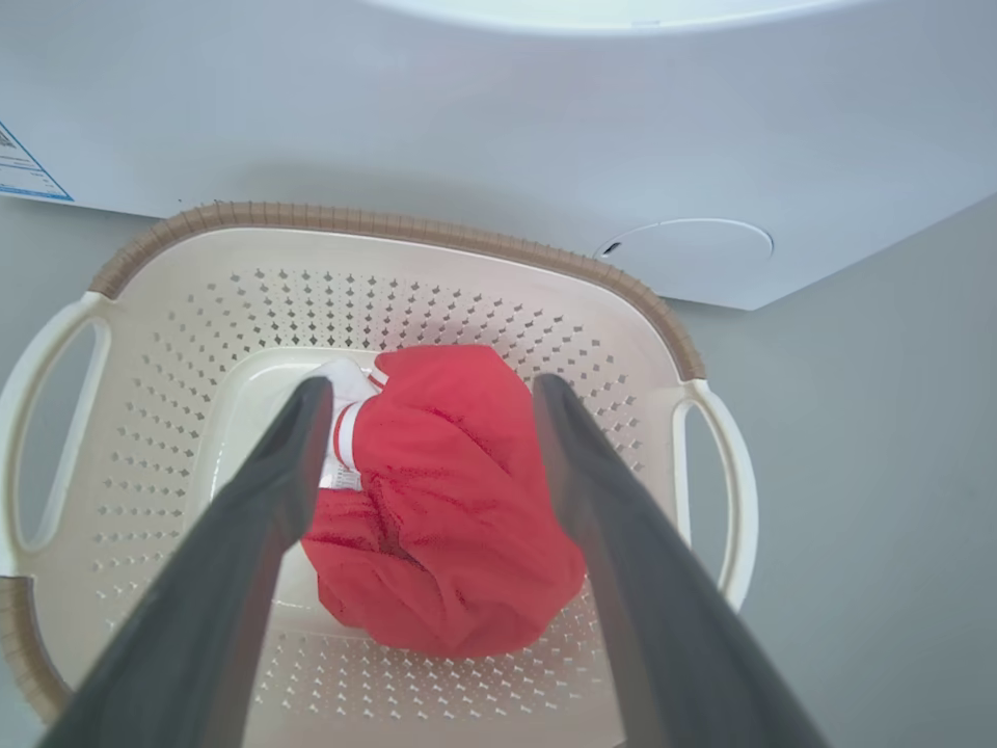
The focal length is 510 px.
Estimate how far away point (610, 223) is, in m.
0.316
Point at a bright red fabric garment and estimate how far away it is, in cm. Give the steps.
Pixel: (442, 554)
Edge pixels: (380, 356), (476, 656)
Size in the image = √((476 - 380)² + (656 - 356)²) = 315 px
True size ≈ 19.4 cm
Distance from the camera = focal length · true size / size in the image = 510 · 19.4 / 315 = 31.4 cm
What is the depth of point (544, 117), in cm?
24.0
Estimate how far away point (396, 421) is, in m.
0.304
